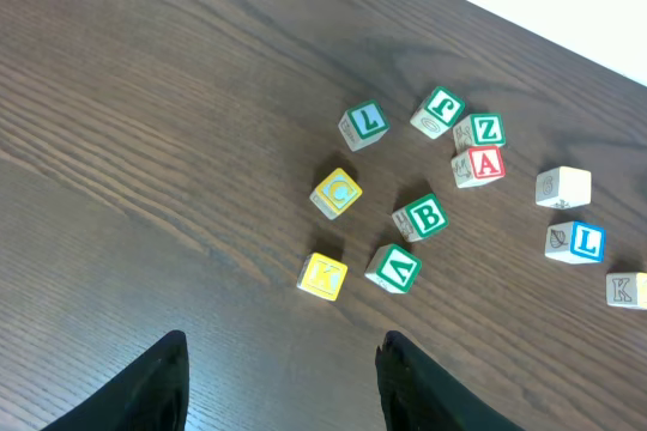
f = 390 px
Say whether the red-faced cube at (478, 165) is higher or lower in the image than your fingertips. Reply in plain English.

The red-faced cube at (478, 165) is higher in the image.

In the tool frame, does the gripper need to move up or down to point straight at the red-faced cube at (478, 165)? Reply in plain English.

To aim directly at the red-faced cube at (478, 165), the end effector must shift, in its own frame, down.

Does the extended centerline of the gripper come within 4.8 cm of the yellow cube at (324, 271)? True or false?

false

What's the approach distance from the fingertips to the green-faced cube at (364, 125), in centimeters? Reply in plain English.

Moving straight along its axis, the tool tip reaches the level of the green-faced cube at (364, 125) after 26 cm.

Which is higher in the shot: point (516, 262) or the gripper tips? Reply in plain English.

In the shot, point (516, 262) appears higher than the gripper tips.

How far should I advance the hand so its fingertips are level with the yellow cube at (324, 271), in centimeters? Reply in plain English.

To be level with the yellow cube at (324, 271), the gripper must still advance 19 cm.

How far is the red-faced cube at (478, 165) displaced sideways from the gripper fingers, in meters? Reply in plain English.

The left-right offset of the red-faced cube at (478, 165) with respect to the end effector is 0.17 m right.

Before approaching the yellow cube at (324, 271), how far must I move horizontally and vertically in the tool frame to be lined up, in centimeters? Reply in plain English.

The in-plane displacement from the gripper axis to the yellow cube at (324, 271) amounts to 3 cm right and 10 cm down.

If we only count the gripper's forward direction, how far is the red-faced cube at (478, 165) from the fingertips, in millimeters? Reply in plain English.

For the fingertips to be even with the red-faced cube at (478, 165), the arm must advance 253 mm.

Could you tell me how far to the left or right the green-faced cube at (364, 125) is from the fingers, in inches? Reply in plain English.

I need to move sideways to line up with the green-faced cube at (364, 125), and the move is 3 in right.

